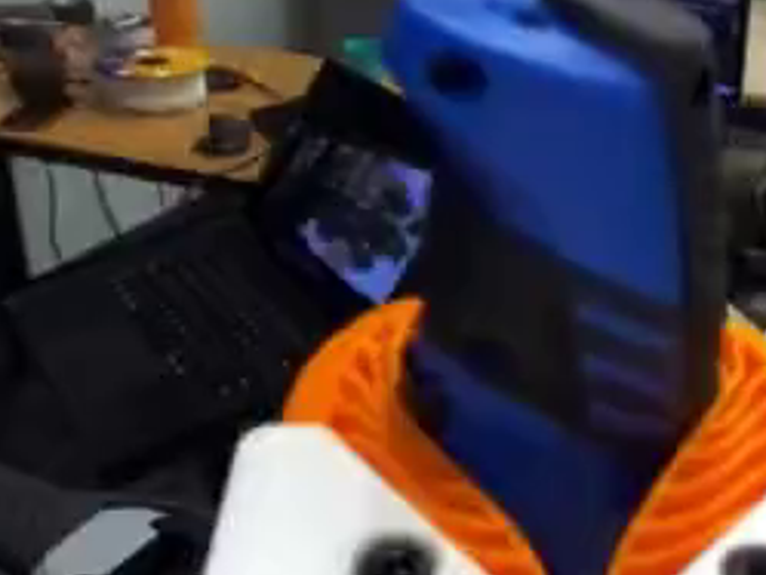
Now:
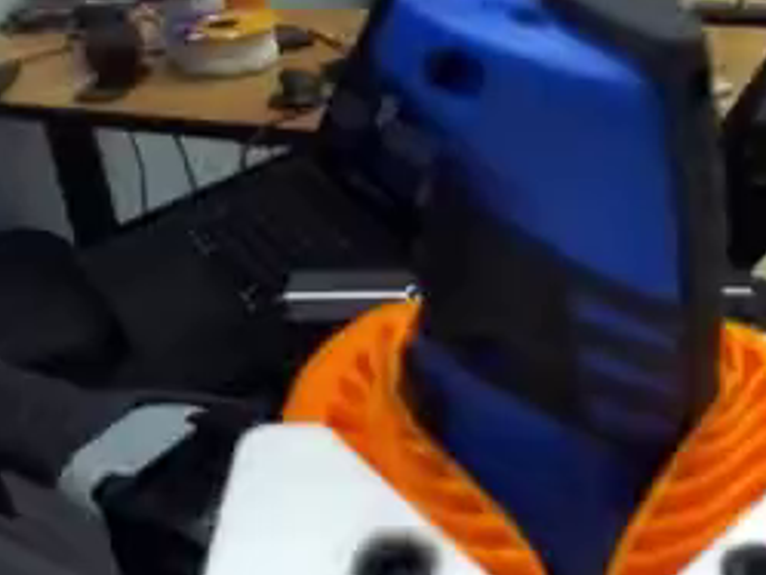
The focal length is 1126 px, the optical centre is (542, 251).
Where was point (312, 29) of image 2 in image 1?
[244, 71]
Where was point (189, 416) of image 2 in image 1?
[152, 521]
